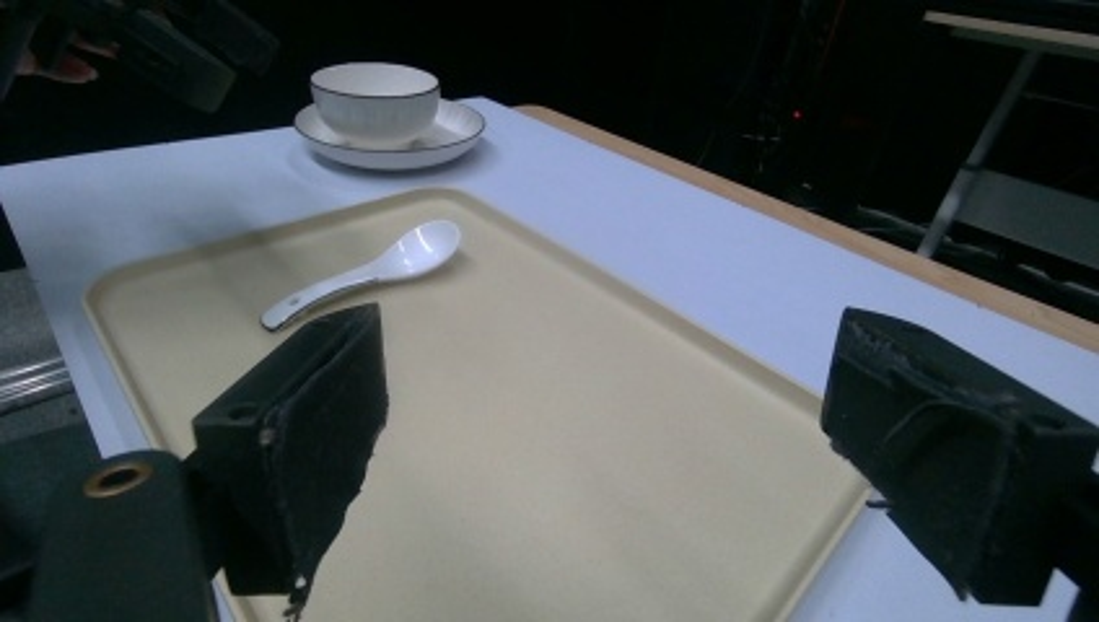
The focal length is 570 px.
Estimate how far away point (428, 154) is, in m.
0.504
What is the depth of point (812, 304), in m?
0.394
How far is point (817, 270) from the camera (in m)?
0.437
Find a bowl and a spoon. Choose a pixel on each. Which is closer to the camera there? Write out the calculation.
Bowl: pixel (377, 102), depth: about 47.3 cm
Spoon: pixel (369, 276), depth: about 36.0 cm
Comparison: 36.0 < 47.3
Answer: spoon
